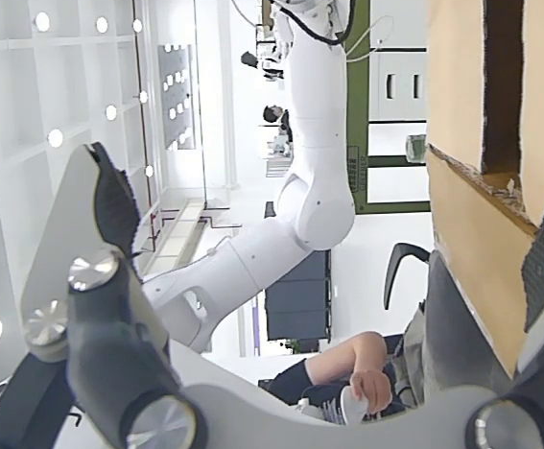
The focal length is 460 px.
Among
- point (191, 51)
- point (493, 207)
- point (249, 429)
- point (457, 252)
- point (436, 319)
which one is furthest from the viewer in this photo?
point (191, 51)

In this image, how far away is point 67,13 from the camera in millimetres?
5872

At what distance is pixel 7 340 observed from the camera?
5.469 metres

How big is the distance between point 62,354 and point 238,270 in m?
0.640

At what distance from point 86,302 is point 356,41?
90.6 centimetres

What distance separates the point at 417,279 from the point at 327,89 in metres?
1.001

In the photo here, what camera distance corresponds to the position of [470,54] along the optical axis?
332 millimetres

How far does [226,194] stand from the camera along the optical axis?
288.34 inches

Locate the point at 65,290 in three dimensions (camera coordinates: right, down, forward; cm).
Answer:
(-3.6, 1.1, 9.0)

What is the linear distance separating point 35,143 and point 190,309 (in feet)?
18.393

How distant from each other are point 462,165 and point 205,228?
23.041 ft

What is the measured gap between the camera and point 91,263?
3.40 inches

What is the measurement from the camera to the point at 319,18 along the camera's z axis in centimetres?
52.7

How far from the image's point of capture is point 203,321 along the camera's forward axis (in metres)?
0.723

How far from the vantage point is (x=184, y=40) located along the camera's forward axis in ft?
22.749

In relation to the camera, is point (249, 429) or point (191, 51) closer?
point (249, 429)

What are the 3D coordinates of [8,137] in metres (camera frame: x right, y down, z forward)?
(-2.818, -0.937, 5.198)

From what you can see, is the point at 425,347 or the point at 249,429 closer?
the point at 249,429

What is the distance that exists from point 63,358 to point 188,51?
7.502 m

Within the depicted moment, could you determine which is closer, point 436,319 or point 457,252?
point 457,252

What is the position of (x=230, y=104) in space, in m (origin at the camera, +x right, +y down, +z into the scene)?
(-0.698, -1.809, 6.922)

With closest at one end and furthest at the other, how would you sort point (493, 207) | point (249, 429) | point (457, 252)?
1. point (249, 429)
2. point (493, 207)
3. point (457, 252)

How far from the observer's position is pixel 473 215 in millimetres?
367
